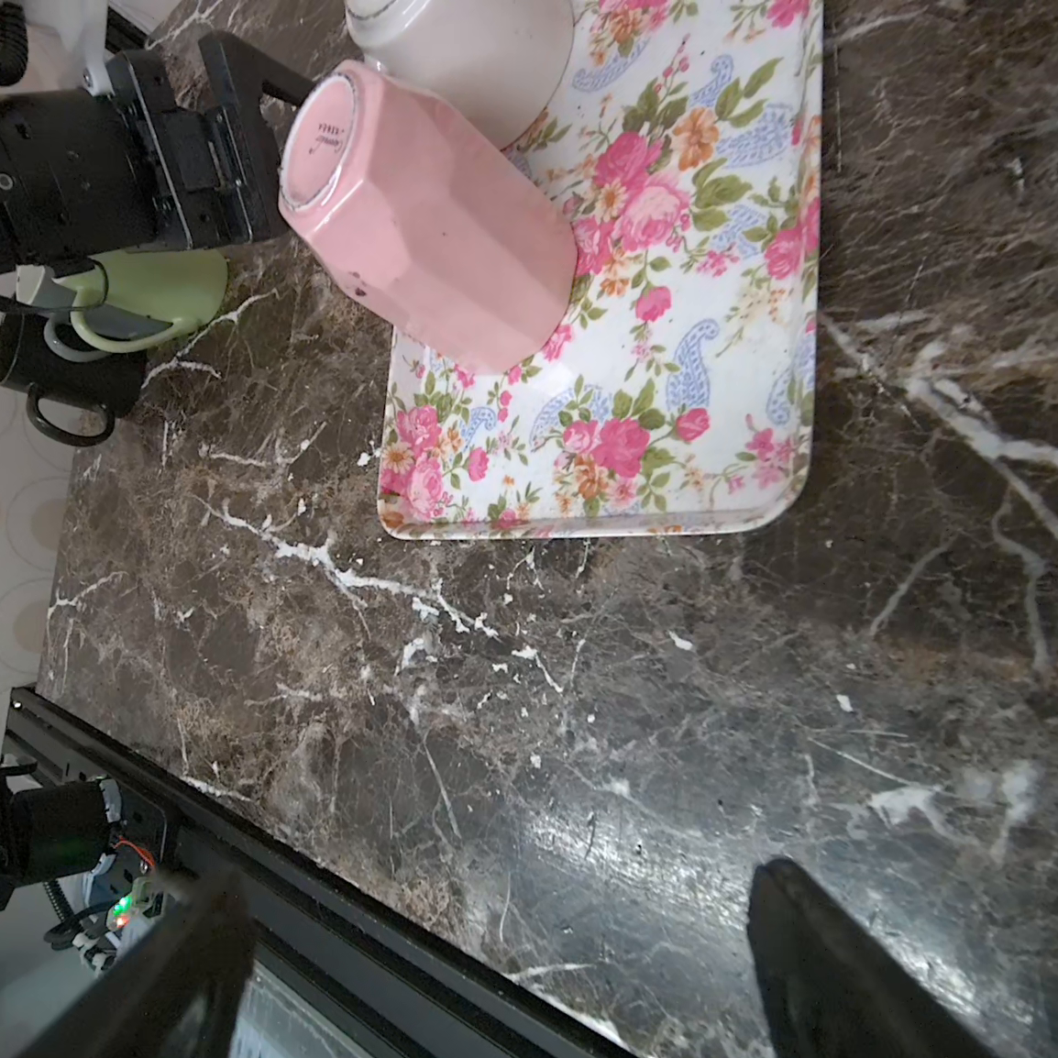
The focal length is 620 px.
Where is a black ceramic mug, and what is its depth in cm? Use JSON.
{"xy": [104, 383], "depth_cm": 55.6}
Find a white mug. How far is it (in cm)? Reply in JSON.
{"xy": [482, 51], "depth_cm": 28.0}
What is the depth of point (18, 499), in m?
0.688
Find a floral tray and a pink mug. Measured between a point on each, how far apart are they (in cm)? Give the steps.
Floral tray: pixel (642, 429), depth ≈ 25.5 cm
Pink mug: pixel (440, 238), depth ≈ 24.5 cm
Difference across the image ≈ 10.8 cm
Depth difference = 25.5 − 24.5 = 1.0 cm
Distance = √(difference across the image² + depth difference²) = √(10.8² + 1.0²) = 10.8 cm
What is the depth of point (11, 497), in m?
0.682
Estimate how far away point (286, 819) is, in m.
0.370
